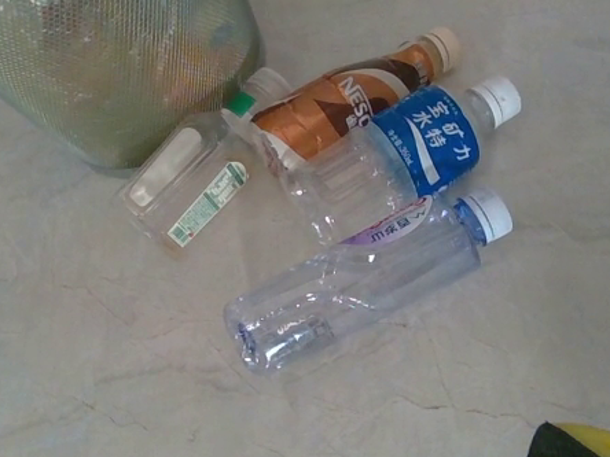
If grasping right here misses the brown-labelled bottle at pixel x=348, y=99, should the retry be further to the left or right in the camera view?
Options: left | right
right
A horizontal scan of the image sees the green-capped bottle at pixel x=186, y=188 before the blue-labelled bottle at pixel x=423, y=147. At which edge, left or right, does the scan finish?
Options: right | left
right
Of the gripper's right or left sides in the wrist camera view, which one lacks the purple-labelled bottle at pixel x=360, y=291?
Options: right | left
left
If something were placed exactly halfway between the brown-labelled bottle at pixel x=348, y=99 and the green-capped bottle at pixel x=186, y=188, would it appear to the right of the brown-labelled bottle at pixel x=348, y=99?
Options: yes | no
no
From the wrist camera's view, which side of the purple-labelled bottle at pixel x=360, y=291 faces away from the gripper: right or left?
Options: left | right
right
